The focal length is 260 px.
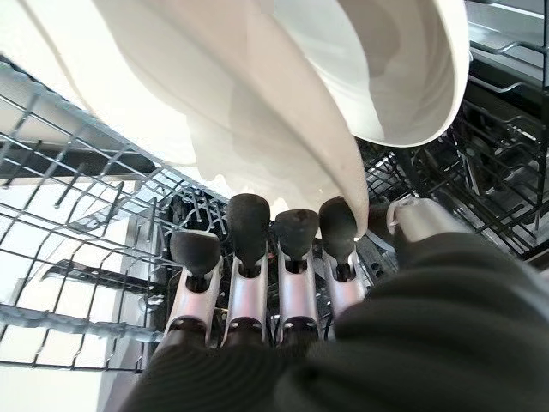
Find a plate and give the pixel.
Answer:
(257, 112)

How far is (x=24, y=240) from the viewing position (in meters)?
0.314

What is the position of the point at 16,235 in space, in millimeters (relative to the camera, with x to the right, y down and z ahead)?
(-293, 31, 308)

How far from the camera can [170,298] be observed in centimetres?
41.7

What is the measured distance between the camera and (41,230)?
0.325 metres

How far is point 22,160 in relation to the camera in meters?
0.256

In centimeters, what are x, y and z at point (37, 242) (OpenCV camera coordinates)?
(-28.1, 4.1, 32.3)

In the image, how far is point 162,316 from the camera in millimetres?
404

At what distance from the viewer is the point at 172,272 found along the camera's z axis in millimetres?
435

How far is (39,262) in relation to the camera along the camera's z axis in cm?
32.5

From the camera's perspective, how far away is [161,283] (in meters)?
0.429
